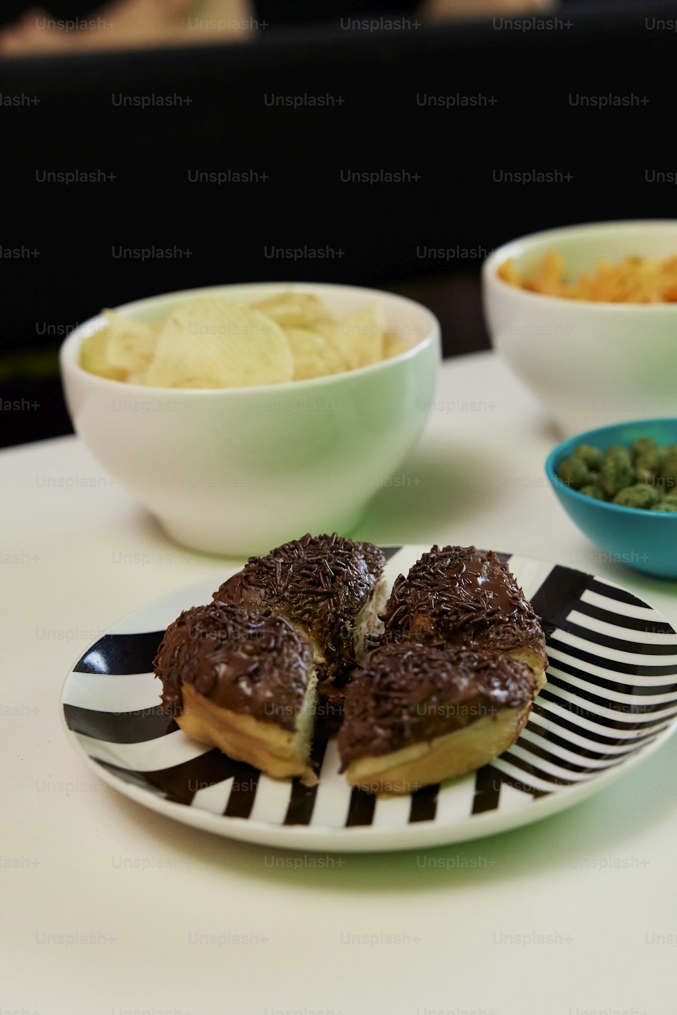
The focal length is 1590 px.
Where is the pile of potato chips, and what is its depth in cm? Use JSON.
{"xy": [239, 343], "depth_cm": 62.4}
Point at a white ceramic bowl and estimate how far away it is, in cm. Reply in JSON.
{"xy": [259, 433], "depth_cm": 60.6}
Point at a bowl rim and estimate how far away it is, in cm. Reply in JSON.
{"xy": [242, 391], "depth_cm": 60.0}
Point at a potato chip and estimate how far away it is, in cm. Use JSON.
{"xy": [219, 347], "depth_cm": 62.3}
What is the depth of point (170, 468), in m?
0.614
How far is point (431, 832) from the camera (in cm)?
44.5
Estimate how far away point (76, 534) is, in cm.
67.1
